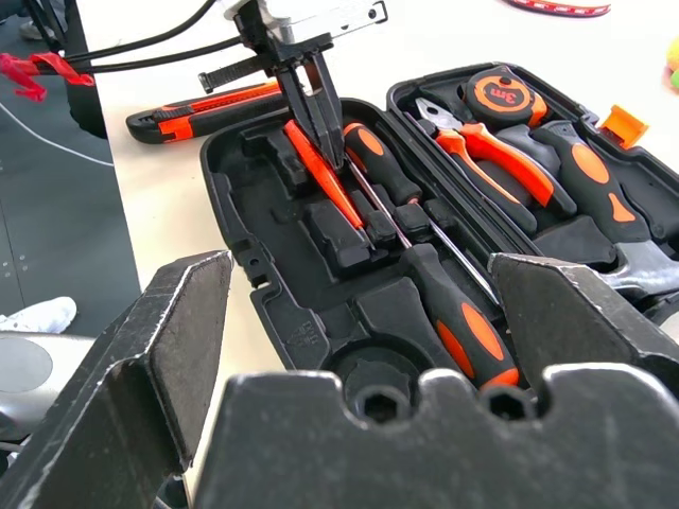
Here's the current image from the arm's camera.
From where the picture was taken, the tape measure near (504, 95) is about 0.318 m away.
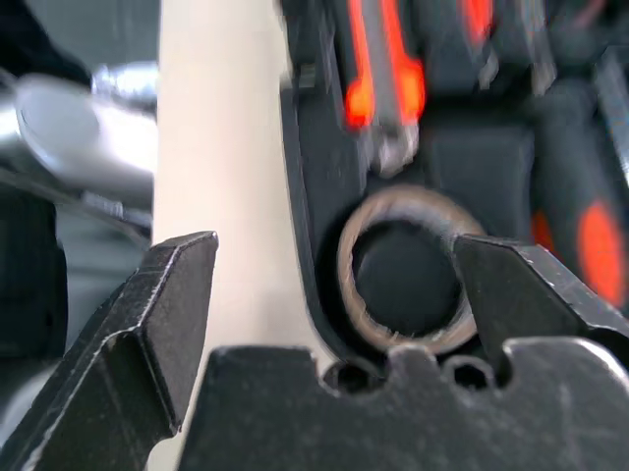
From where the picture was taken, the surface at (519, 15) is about 0.131 m away.
